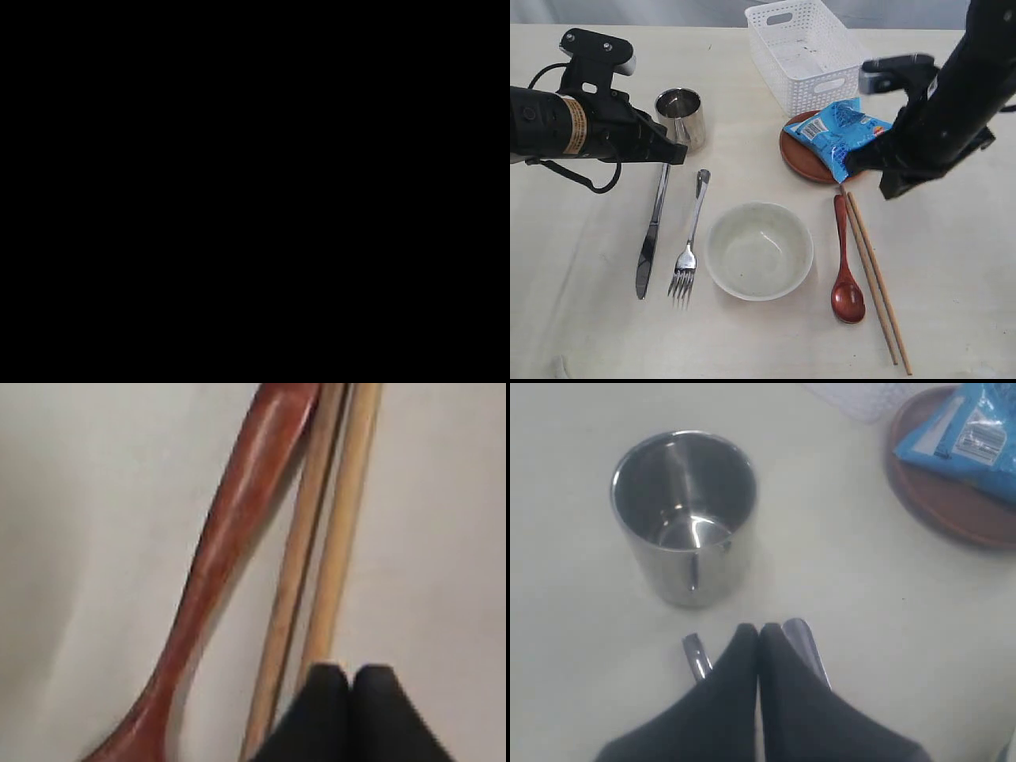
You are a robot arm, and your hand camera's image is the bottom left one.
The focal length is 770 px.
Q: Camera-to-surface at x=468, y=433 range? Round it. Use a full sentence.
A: The depth of the surface at x=468, y=433 is 8 in.
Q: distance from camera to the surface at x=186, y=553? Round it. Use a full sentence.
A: The camera sees the surface at x=186, y=553 at a depth of 9 in.
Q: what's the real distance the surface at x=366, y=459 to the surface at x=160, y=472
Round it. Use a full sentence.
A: The real-world distance between the surface at x=366, y=459 and the surface at x=160, y=472 is approximately 2 in.
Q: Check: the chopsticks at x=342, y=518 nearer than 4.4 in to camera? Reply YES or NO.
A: NO
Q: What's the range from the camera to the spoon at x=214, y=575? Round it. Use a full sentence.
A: In camera coordinates, the spoon at x=214, y=575 has a depth of 8 in.
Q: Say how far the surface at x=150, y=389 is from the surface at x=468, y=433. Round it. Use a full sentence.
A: The Euclidean distance from the surface at x=150, y=389 to the surface at x=468, y=433 measures 3 in.
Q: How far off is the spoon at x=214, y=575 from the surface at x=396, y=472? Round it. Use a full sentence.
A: distance from the surface at x=396, y=472 to the spoon at x=214, y=575 is roughly 2 in
